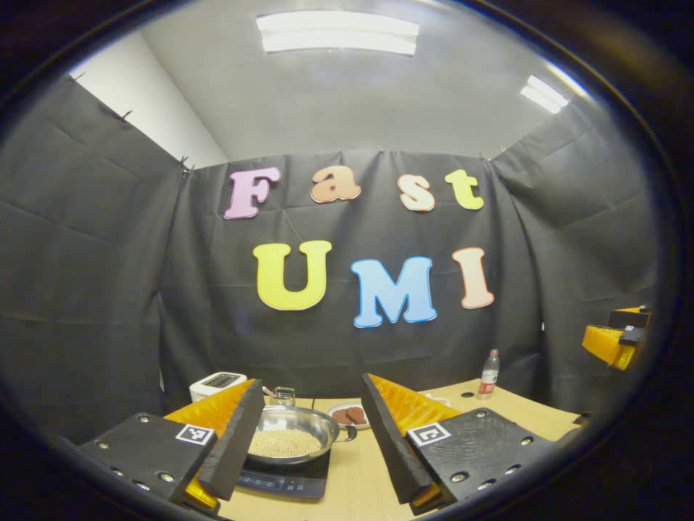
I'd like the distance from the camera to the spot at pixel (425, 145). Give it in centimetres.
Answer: Somewhere near 249.6 cm.
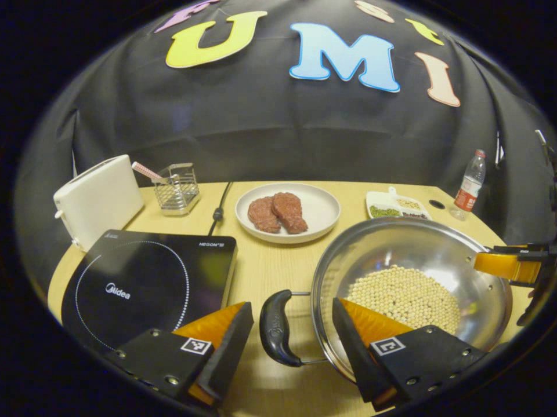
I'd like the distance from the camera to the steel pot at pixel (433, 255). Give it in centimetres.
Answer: Somewhere near 21.2 cm.
